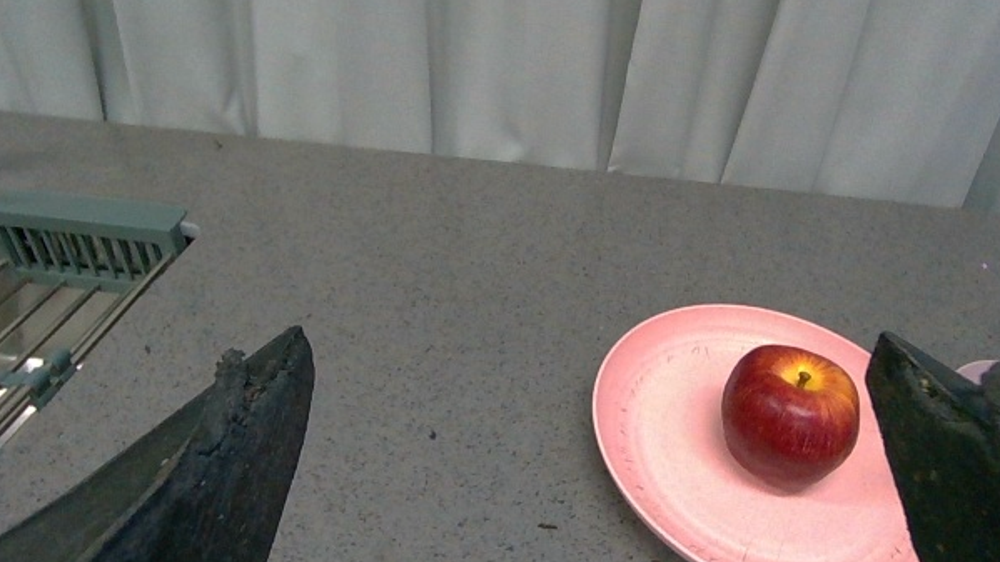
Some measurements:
**If a tool sits on the right side of the apple in the camera's view and pushes it sideways, will the apple move away from the gripper?**
No.

**To set a sponge in the same half of the image as the apple, should the robot put it in the left or right half?**
Right.

